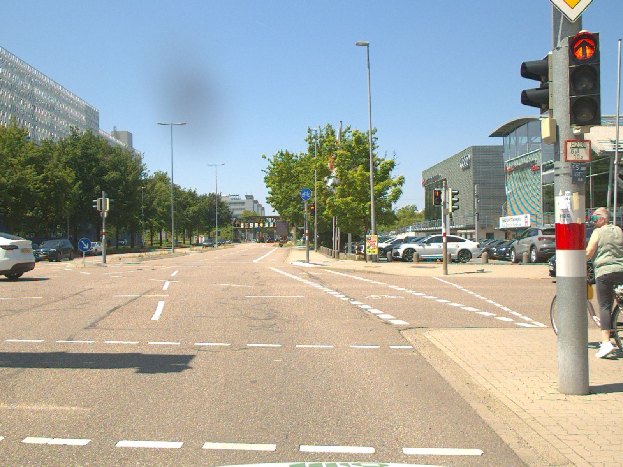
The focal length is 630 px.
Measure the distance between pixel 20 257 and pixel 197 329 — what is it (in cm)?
1222

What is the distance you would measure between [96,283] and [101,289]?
96.9 inches

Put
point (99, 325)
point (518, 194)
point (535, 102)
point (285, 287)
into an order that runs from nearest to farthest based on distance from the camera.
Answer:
point (535, 102)
point (99, 325)
point (285, 287)
point (518, 194)

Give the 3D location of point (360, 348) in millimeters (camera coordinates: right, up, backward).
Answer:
(642, -1428, -8207)

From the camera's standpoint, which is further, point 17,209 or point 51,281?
point 17,209

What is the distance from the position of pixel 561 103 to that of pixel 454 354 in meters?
3.32

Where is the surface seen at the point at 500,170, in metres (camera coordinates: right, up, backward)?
(22.74, 7.27, -75.83)

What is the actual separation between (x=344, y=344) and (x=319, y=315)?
283 cm

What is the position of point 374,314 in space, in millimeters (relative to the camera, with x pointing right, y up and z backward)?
(1159, -1417, -11529)

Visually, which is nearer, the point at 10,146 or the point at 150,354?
the point at 150,354

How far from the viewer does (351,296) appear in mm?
14660

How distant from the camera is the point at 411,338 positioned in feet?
29.9

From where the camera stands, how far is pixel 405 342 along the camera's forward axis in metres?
8.74

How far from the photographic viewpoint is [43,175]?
215 ft

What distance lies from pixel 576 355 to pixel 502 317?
3453 mm

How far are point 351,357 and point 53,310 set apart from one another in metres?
6.99

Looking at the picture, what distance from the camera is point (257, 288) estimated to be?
16.9 m

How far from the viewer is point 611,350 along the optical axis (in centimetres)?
760

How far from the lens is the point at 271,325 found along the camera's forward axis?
1015 centimetres

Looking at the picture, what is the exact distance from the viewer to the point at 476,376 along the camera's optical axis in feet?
21.8

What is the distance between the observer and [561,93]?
20.1 feet

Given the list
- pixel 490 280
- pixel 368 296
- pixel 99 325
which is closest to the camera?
pixel 99 325

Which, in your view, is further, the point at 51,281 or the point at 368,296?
the point at 51,281
